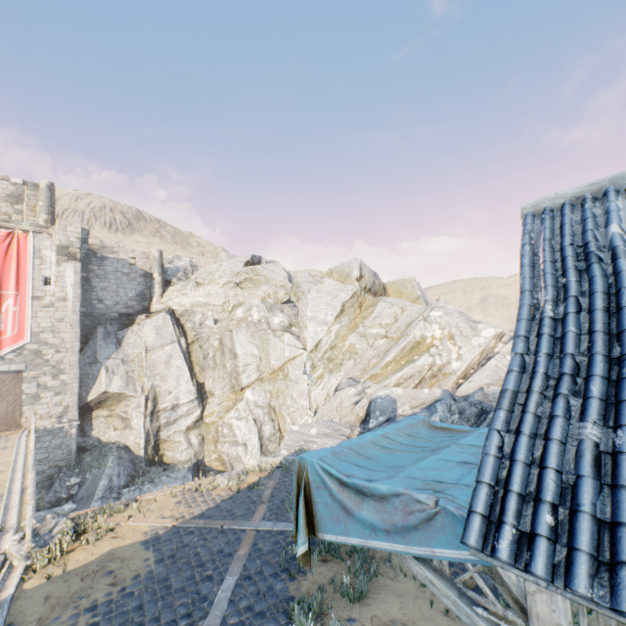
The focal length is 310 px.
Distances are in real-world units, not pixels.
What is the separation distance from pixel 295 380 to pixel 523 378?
2119 centimetres

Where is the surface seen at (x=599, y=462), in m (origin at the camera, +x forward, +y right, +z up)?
(1.94, 1.77, -0.92)

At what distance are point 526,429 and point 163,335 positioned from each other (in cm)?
2890

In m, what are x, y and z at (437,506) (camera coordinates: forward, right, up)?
(3.21, 1.28, -1.98)

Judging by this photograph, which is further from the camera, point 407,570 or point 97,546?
point 97,546

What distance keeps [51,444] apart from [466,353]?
91.6ft

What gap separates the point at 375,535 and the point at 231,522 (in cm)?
652

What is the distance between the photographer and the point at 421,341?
753 inches

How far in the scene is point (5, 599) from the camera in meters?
6.27

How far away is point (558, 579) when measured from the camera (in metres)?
1.72

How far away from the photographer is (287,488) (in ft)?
34.7

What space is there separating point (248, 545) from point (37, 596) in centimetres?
424

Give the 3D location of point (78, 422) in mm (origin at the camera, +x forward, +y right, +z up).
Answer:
(22766, -17039, -7932)

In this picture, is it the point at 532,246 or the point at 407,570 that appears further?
the point at 407,570

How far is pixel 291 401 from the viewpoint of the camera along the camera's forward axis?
74.0 ft

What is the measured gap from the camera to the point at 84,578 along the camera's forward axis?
6.81 metres

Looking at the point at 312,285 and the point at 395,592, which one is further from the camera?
the point at 312,285

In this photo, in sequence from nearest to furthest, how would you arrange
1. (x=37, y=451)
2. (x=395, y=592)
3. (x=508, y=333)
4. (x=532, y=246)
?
1. (x=532, y=246)
2. (x=395, y=592)
3. (x=37, y=451)
4. (x=508, y=333)

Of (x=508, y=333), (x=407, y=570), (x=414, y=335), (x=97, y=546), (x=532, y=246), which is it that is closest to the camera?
(x=532, y=246)

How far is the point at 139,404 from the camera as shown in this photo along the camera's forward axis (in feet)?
79.8

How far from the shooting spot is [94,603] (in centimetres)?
613

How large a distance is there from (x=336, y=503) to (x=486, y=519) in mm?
2568

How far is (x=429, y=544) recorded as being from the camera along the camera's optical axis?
323 cm
